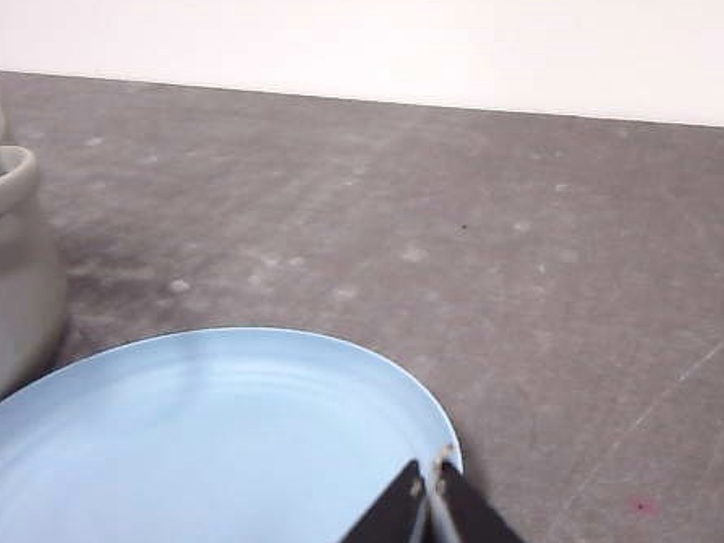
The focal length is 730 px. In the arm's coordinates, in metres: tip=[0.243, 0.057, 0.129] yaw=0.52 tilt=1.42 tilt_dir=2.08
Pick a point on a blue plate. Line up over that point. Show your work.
Blue plate: at (174, 474)
Where the gripper would land: below the picture
Offset right in the picture ≈ -0.100 m
Offset up in the picture ≈ 0.133 m
Picture right, in the arm's axes = (cos(yaw), sin(yaw)) = (cos(0.52), sin(0.52)) = (0.868, 0.497)
Picture up, in the arm's axes = (-sin(yaw), cos(yaw)) = (-0.497, 0.868)
Move = offset right × picture right + offset up × picture up = -0.100 × (0.868, 0.497) + 0.133 × (-0.497, 0.868) = (-0.153, 0.066) m
Target = tip + move = (0.243, 0.057) + (-0.153, 0.066) = (0.090, 0.123) m
Length of the move = √((-0.153)² + 0.066²) = 0.167 m
Lined up already (within 0.02 m)? 0.167 ≥ 0.02, so no
